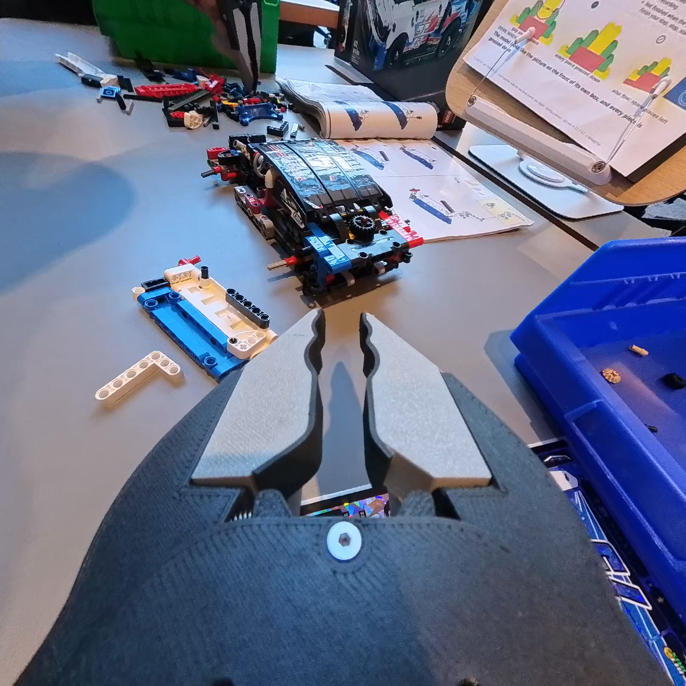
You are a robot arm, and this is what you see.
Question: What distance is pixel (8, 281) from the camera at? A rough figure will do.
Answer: 8 inches

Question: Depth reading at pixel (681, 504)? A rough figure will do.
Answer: 5 inches

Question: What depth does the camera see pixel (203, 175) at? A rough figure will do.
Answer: 11 inches

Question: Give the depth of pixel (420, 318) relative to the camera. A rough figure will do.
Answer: 10 inches

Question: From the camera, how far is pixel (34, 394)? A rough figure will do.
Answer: 6 inches

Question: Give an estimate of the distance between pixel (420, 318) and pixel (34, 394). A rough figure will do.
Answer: 10 inches

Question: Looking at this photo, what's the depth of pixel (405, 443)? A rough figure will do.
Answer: 3 inches

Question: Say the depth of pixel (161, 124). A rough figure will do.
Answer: 15 inches

